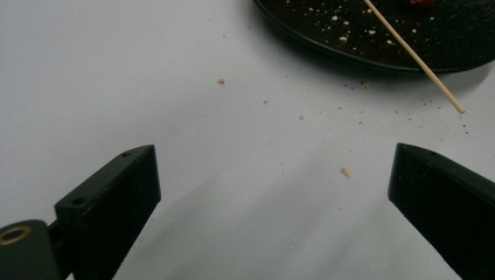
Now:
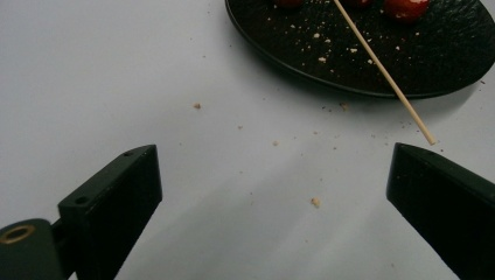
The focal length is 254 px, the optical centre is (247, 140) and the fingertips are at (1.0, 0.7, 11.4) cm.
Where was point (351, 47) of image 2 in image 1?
[369, 29]
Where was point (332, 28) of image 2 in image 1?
[348, 12]
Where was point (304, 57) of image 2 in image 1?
[325, 36]
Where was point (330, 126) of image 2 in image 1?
[354, 102]
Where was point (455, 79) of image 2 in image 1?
[476, 57]
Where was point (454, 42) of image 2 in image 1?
[469, 26]
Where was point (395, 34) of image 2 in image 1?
[410, 18]
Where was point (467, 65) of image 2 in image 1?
[485, 45]
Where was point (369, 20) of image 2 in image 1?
[384, 6]
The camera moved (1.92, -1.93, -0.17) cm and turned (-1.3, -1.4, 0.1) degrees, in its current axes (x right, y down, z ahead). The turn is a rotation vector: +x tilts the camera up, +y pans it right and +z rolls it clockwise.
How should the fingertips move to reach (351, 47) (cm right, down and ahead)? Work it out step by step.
In image 1: (369, 29)
Lens distortion: small
With the camera's turn undone = (369, 29) rotated by (1.3, 1.4, -0.1) degrees = (378, 20)
Parallax in x = 378 - 351 = 27 px
Pixels from centre = 378 - 247 = 131 px
Depth = (focal length × move right - pixels from centre × move ahead) / parallax = (254 × 1.92 - 131 × (-0.17)) / 27 = (487.68 - (-22.27)) / 27 = 509.95 / 27 = 18.9 cm
Right of the camera = (x - centre x) × depth / focal length = (351 - 247) × 18.9 / 254 = 7.7 cm
Down from the camera = (y - centre y) × depth / focal length = (47 - 140) × 18.9 / 254 = -6.9 cm
Offset = (right, down, depth) - fingertips = (7.7, -6.9, 18.9) - (1.0, 0.7, 11.4) = (6.7, -7.6, 7.5) cm
Between the fingers? no
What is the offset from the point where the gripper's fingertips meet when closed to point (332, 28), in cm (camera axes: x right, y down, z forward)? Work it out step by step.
In image 1: (348, 12)
Lens distortion: small
With the camera's turn undone = (348, 12) rotated by (1.3, 1.4, -0.1) degrees = (356, 3)
Parallax in y = 3 - 28 = -25 px
Pixels from centre = 3 - 140 = -137 px
Depth = (focal length × move down - pixels from centre × move ahead) / parallax = (254 × (-1.93) - (-137) × (-0.17)) / (-25) = (-490.22 - 23.29) / (-25) = -513.51 / (-25) = 20.5 cm
Right of the camera = (x - centre x) × depth / focal length = (332 - 247) × 20.5 / 254 = 6.9 cm
Down from the camera = (y - centre y) × depth / focal length = (28 - 140) × 20.5 / 254 = -9.0 cm
Offset = (right, down, depth) - fingertips = (6.9, -9.0, 20.5) - (1.0, 0.7, 11.4) = (5.9, -9.7, 9.1) cm
Between the fingers? no
